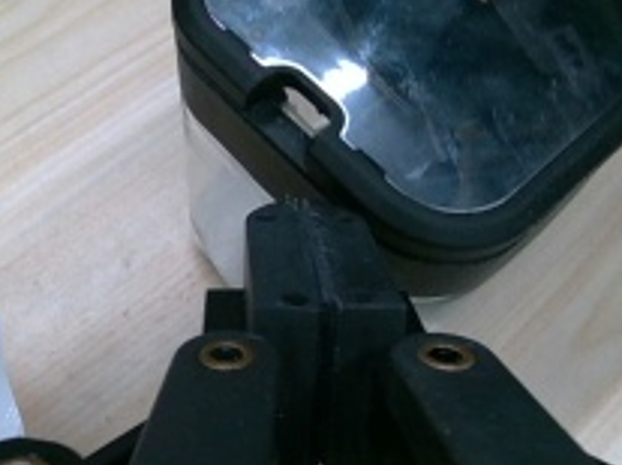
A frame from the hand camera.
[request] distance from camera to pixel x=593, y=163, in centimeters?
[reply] 10.9 cm from the camera.
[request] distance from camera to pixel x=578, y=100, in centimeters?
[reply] 11.2 cm from the camera.
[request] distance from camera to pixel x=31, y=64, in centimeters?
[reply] 20.7 cm from the camera.
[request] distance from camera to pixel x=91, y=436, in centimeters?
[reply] 15.7 cm from the camera.
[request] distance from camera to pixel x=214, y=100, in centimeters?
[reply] 11.1 cm from the camera.
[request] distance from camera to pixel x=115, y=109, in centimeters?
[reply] 20.3 cm from the camera.
